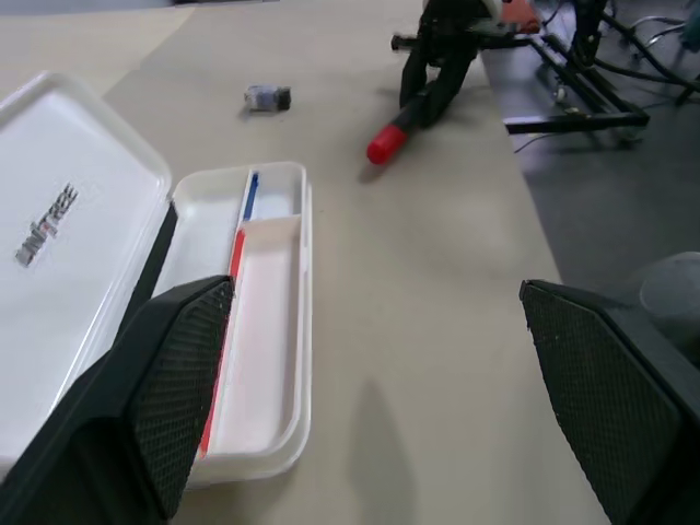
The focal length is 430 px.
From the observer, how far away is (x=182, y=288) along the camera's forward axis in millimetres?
86

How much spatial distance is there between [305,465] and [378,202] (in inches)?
6.06

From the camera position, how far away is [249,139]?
0.328 m

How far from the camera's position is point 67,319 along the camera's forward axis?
0.554 feet

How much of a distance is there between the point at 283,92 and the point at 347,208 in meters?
0.148

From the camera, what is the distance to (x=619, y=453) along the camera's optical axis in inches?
2.58

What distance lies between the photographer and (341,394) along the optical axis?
0.572 ft

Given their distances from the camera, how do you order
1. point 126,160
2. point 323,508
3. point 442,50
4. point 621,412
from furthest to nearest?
1. point 442,50
2. point 126,160
3. point 323,508
4. point 621,412

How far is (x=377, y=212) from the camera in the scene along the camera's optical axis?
253 millimetres

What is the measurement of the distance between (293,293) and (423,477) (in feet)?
0.351

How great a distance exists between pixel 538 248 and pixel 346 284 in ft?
0.334

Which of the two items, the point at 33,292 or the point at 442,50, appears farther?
the point at 442,50

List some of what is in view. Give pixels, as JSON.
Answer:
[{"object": "grey floor", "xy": [613, 209]}]

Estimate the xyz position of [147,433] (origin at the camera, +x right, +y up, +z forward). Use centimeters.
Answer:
(-2.8, -2.4, 6.1)

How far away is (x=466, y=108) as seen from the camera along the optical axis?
340 mm

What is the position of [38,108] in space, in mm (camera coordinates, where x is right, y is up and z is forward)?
(-140, 70, 193)

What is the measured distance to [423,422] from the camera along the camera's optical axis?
0.164 m

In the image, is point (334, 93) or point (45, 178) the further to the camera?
point (334, 93)
